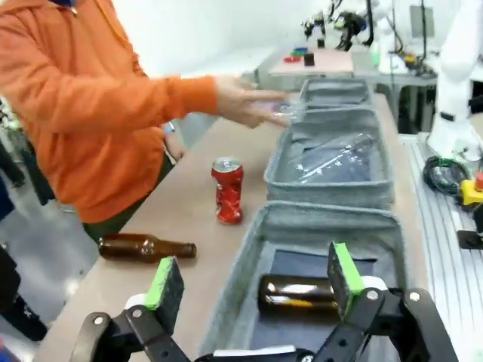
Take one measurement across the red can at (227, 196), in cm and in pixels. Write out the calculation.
Real span ≈ 12.4 cm
Endpoints: (227, 157), (227, 223)
Span in the image = 223 − 157 = 66 px
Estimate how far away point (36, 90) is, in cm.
37.9
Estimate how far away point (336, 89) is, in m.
0.884
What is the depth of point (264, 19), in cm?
284.3
